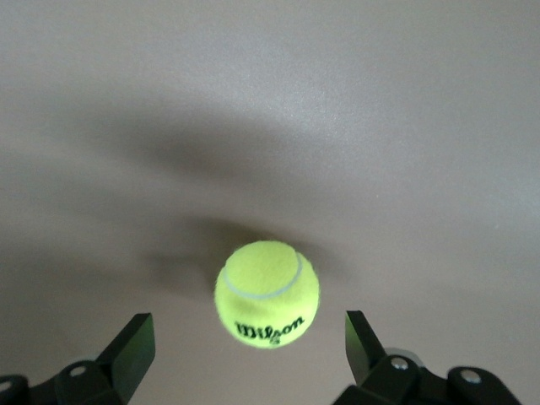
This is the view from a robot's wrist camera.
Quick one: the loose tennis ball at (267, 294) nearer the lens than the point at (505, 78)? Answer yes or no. yes
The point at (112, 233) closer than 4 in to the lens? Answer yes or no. no
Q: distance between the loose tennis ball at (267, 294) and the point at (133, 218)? 10.8 cm
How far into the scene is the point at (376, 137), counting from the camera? 22.3 cm
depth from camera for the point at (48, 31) 19.5 cm
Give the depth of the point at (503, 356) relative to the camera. 26.9 cm
